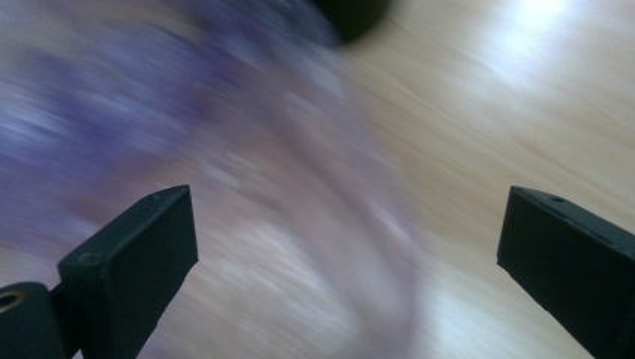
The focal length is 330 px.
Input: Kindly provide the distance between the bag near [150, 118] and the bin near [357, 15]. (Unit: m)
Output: They're about 0.183 meters apart.
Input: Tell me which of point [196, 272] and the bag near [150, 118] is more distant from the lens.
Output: That would be the bag near [150, 118].
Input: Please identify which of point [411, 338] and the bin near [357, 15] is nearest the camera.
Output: Point [411, 338] is in front.
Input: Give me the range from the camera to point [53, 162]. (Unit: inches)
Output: Point [53, 162] sits about 7.7 inches away.
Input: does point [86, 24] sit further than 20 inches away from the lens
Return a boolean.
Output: false
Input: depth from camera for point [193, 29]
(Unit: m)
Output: I'd say 0.255 meters.
